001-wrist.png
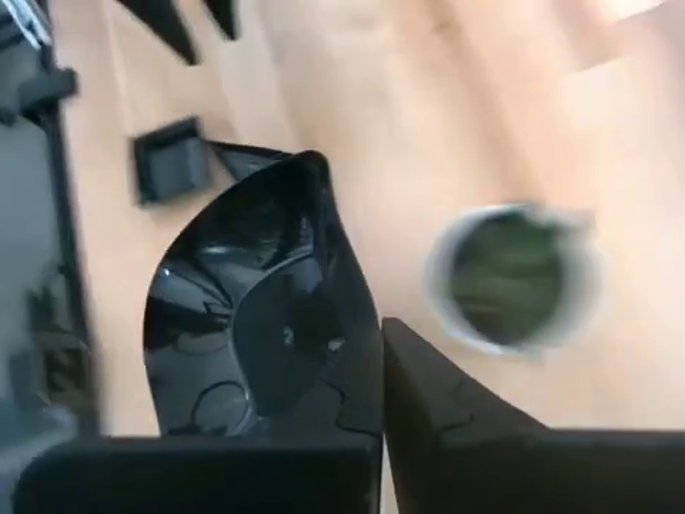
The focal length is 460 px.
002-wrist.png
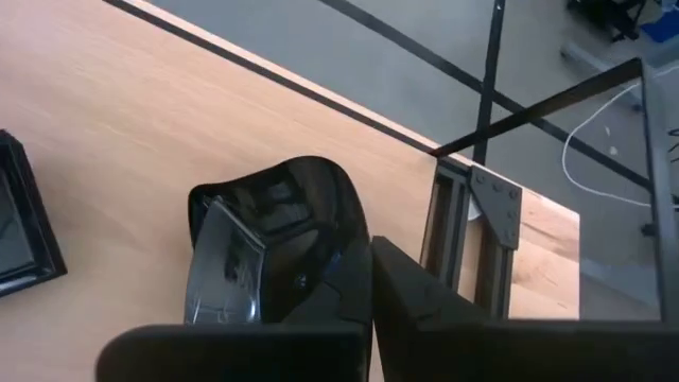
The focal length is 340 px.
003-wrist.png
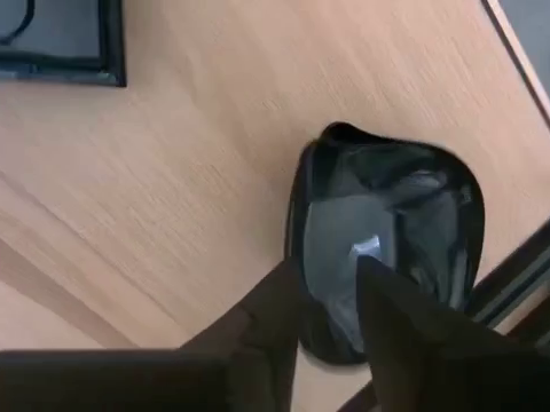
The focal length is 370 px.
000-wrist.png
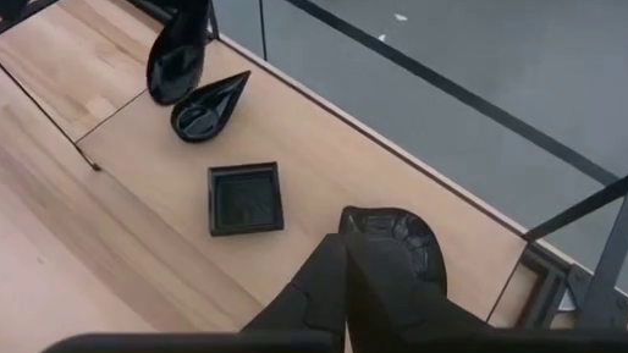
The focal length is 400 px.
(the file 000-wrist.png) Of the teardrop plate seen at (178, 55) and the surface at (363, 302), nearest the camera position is the surface at (363, 302).
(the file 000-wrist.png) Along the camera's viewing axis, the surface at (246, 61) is 45.6 cm out.
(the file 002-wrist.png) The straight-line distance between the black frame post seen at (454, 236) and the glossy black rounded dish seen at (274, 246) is 17.4 cm.
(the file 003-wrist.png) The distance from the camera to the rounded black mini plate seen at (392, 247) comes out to 14.0 cm.
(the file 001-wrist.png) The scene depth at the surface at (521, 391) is 27.5 cm.
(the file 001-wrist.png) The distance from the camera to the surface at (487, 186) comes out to 30.8 cm.
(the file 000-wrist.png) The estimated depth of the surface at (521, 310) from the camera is 37.9 cm.
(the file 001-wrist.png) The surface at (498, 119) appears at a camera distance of 31.6 cm.
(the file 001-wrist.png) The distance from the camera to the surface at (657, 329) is 26.8 cm.
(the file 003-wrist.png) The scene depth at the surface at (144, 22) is 14.0 cm.
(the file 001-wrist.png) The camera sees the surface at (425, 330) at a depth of 29.5 cm.
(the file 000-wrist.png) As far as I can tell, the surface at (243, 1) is 181.9 cm from the camera.
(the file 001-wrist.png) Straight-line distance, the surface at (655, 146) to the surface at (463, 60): 13.7 cm.
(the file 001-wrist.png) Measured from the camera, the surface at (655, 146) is 29.1 cm away.
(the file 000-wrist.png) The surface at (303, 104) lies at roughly 43.0 cm from the camera.
